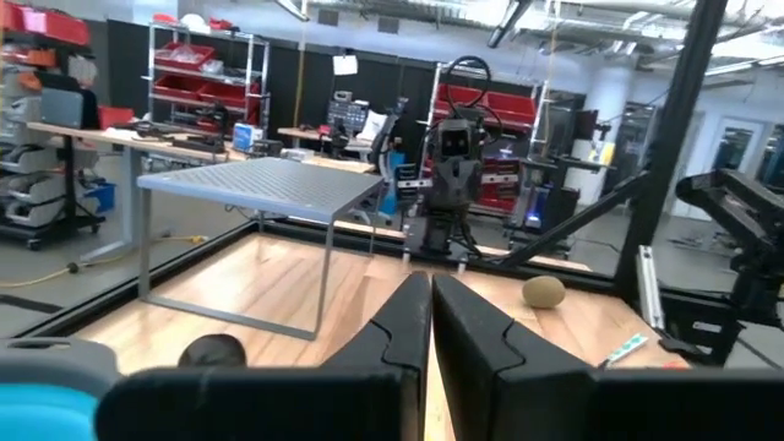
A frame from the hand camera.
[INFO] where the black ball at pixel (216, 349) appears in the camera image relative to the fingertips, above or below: below
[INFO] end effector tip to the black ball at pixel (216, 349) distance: 29.7 centimetres
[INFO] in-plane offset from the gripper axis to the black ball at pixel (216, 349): left: 16.5 centimetres / down: 16.2 centimetres
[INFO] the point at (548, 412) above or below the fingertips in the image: below
